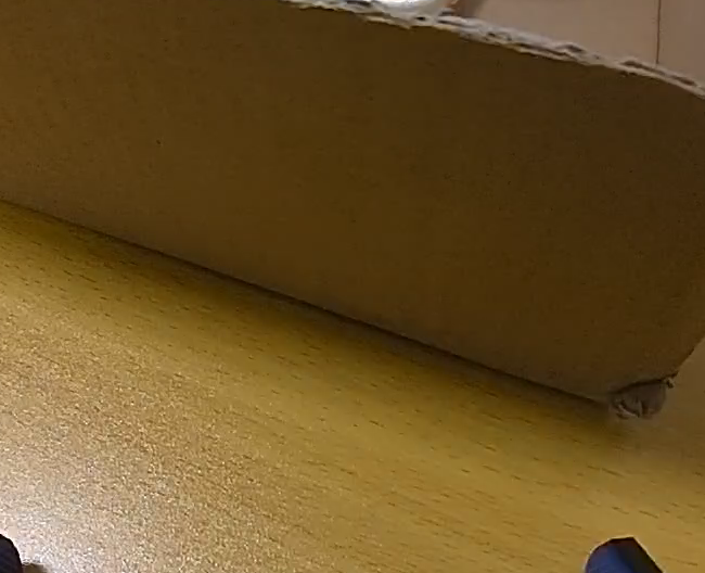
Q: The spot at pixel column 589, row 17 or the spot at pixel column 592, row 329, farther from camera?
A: The spot at pixel column 589, row 17 is more distant.
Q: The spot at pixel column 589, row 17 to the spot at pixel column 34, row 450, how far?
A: roughly 26.0 cm
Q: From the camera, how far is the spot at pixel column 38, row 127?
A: I'd estimate 12.3 cm.
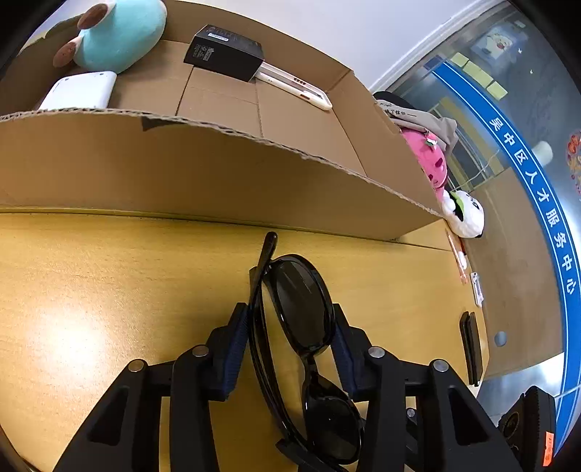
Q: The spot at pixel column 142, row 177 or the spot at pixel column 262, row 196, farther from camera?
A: The spot at pixel column 262, row 196 is more distant.
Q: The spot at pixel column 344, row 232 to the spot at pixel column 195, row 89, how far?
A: roughly 21.7 cm
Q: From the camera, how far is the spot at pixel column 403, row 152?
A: I'd estimate 24.4 cm.
